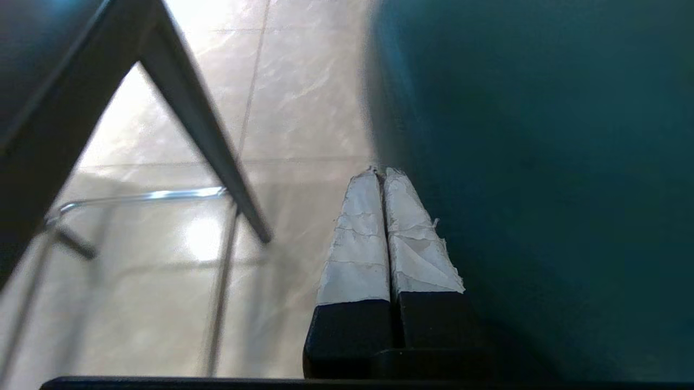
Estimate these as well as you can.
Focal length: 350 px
nearer of the point at <25, 173> and the point at <163, 141> = The point at <25, 173>.
nearer of the point at <72, 52> and the point at <194, 222> = The point at <72, 52>.
nearer of the point at <254, 272> and the point at <196, 166> = The point at <254, 272>.
